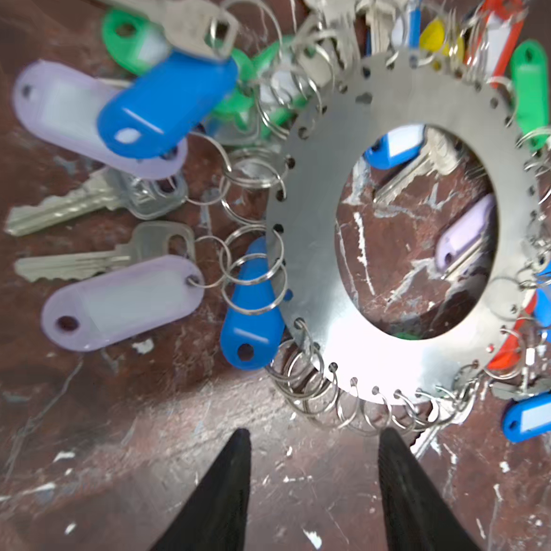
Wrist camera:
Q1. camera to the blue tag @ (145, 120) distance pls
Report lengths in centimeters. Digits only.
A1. 9

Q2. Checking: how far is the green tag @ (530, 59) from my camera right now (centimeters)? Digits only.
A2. 16

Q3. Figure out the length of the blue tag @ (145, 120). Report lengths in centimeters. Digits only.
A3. 4

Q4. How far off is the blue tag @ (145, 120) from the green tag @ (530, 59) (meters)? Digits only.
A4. 0.18

